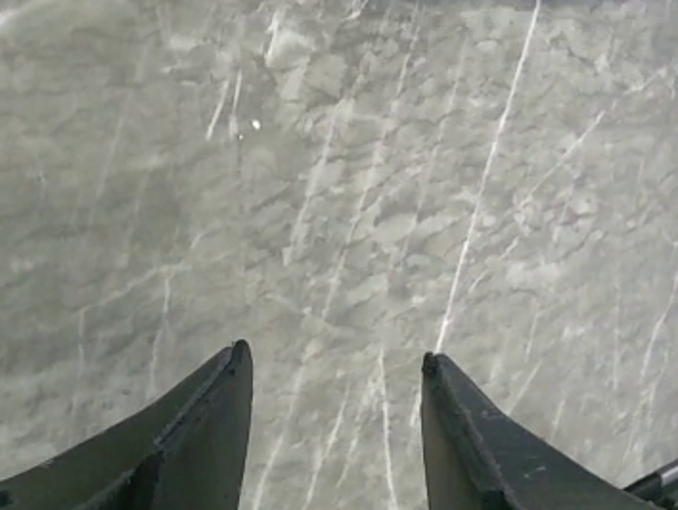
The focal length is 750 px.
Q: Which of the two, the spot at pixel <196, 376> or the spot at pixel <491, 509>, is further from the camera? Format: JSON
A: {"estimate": "spot at pixel <196, 376>"}
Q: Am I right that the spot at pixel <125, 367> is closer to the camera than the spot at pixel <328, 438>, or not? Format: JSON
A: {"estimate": true}
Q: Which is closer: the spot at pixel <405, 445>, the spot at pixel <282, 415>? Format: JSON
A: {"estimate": "spot at pixel <282, 415>"}
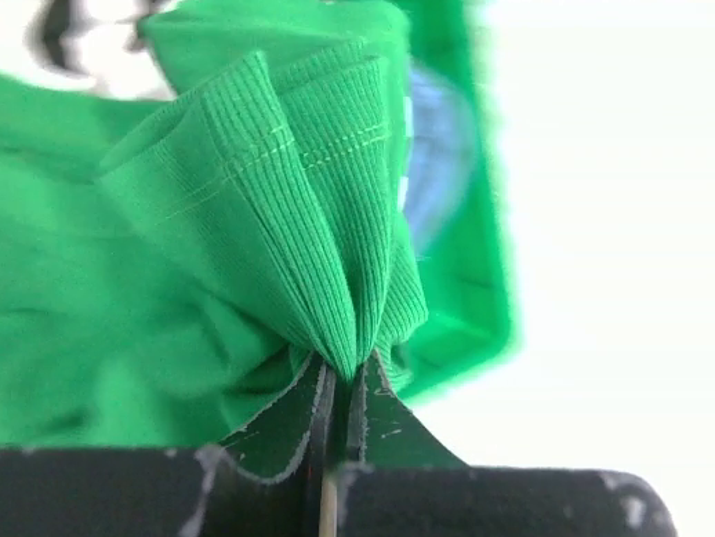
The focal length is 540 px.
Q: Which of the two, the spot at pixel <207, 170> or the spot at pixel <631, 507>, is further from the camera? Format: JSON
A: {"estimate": "spot at pixel <207, 170>"}
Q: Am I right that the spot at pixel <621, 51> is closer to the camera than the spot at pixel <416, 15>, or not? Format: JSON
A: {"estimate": false}
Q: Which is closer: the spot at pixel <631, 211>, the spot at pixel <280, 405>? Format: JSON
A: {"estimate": "spot at pixel <280, 405>"}
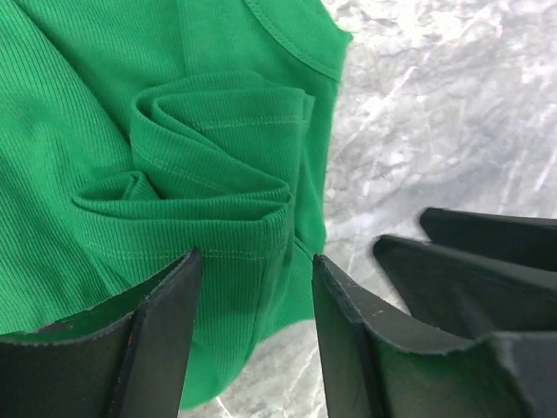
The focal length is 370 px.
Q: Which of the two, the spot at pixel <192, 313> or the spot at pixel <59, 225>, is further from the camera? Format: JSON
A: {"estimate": "spot at pixel <59, 225>"}
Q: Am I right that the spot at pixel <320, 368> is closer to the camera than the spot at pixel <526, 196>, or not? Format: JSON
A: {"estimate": true}
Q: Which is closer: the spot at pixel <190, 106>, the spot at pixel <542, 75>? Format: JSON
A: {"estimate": "spot at pixel <190, 106>"}
